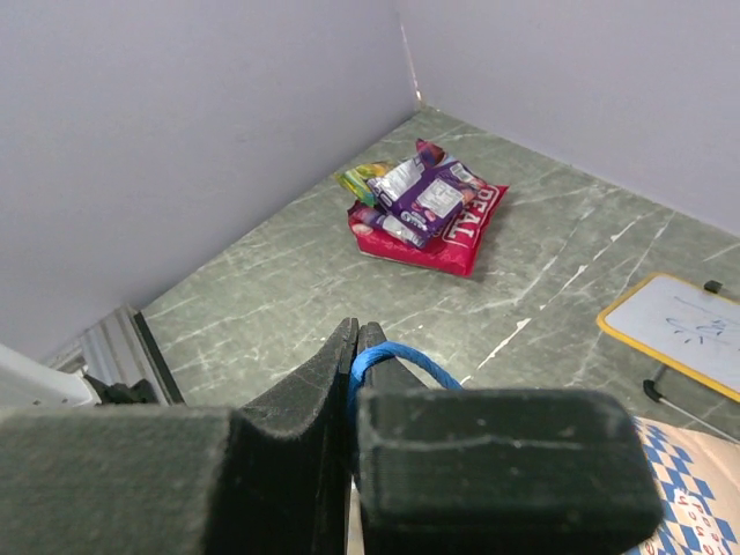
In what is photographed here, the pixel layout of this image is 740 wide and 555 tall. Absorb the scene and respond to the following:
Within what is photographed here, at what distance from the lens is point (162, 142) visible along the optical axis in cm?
71.8

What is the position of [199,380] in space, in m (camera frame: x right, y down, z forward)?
(-0.268, 0.159, 0.675)

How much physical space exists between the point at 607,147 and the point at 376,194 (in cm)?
35.6

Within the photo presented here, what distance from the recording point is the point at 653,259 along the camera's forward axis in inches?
23.71

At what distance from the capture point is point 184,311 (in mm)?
776

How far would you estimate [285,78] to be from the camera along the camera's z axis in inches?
31.03

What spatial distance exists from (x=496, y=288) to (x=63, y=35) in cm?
66.2

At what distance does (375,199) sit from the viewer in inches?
26.98

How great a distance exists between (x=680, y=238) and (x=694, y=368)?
0.31 m

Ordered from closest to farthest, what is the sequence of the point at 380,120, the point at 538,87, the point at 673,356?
the point at 673,356, the point at 538,87, the point at 380,120

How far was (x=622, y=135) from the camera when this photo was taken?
64.4 centimetres

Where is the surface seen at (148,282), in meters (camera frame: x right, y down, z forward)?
(-0.419, 0.015, 0.823)

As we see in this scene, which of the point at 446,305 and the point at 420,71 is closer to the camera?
the point at 446,305

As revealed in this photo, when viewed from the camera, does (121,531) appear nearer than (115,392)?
Yes

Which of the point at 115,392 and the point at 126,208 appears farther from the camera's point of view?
the point at 126,208

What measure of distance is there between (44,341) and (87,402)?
364 millimetres

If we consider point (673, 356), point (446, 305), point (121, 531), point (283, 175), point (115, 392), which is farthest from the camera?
point (283, 175)

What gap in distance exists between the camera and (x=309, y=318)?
2.277 feet

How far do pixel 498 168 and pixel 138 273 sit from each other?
66.3 centimetres

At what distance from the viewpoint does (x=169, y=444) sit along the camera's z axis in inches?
1.32

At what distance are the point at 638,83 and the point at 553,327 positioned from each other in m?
0.33

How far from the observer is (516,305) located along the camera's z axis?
24.16 inches

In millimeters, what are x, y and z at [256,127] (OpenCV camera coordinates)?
(-217, -259, 801)
